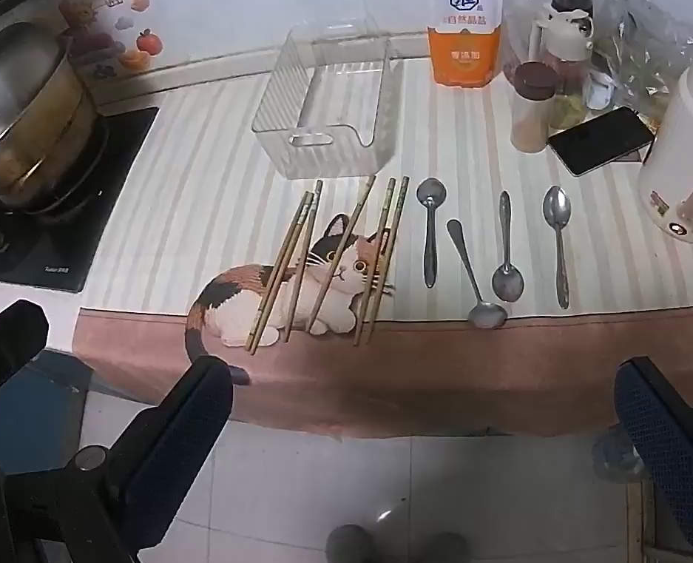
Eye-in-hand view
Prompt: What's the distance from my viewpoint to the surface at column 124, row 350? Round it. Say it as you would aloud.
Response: fifty-nine centimetres

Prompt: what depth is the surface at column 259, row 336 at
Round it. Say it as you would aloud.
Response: fifty-five centimetres

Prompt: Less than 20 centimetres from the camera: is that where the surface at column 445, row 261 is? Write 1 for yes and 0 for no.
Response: 0

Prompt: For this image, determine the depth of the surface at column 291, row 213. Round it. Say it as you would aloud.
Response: sixty-three centimetres

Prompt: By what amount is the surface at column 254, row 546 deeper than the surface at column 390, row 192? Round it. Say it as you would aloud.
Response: fifty-four centimetres

